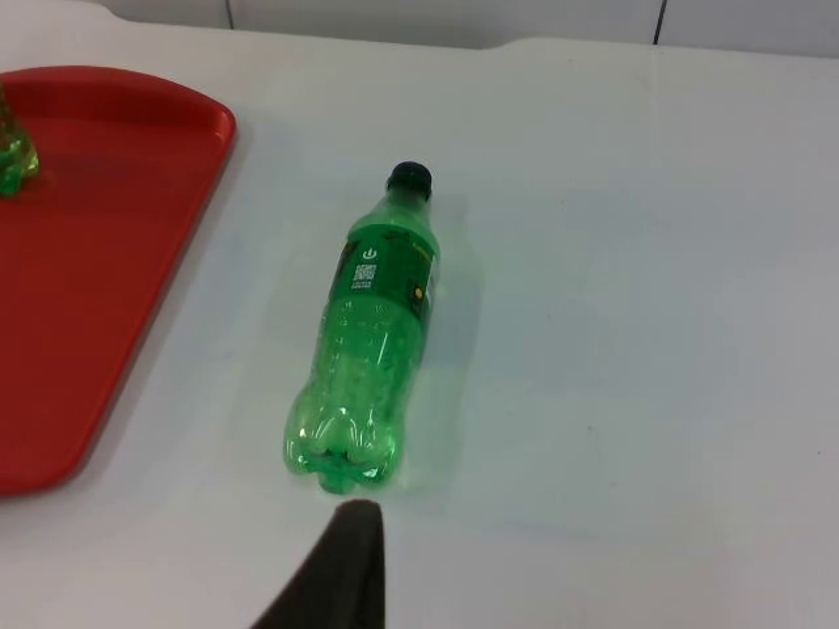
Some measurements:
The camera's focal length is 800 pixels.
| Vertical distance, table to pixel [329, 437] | 0.043 m |
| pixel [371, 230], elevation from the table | 0.062 m |
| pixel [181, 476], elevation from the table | 0.000 m |
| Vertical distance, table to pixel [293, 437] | 0.037 m |
